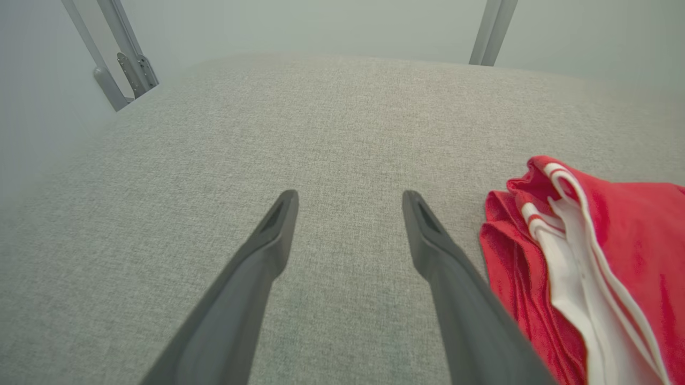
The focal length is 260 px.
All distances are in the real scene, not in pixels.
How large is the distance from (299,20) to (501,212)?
693mm

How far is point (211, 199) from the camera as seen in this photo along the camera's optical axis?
0.621 ft

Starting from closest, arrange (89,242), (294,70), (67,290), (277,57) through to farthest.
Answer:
(67,290) → (89,242) → (294,70) → (277,57)

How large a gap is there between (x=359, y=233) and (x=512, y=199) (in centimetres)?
9.8

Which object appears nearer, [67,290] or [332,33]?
[67,290]

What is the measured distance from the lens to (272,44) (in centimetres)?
71.0

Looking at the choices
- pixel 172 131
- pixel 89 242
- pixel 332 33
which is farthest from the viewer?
pixel 332 33

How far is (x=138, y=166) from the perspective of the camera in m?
0.216

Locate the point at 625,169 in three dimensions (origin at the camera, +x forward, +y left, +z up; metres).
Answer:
(0.204, -0.234, 0.011)

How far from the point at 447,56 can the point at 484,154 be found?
56.4 centimetres

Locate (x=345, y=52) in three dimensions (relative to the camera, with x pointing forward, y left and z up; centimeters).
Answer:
(69.4, -0.9, 35.1)

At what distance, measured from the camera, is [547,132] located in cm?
24.0

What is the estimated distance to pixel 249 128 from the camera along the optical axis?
248 mm

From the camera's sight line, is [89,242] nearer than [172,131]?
Yes

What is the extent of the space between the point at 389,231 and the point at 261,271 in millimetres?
111

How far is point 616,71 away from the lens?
631mm

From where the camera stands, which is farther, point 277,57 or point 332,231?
point 277,57

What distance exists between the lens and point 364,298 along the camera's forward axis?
145 mm

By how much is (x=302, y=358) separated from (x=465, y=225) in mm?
126

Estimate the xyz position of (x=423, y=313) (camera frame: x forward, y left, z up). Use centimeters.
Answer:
(14.0, -4.4, -7.0)

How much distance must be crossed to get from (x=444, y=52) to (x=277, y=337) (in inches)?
29.09

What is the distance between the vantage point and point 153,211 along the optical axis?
183 mm

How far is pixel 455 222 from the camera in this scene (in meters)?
0.174
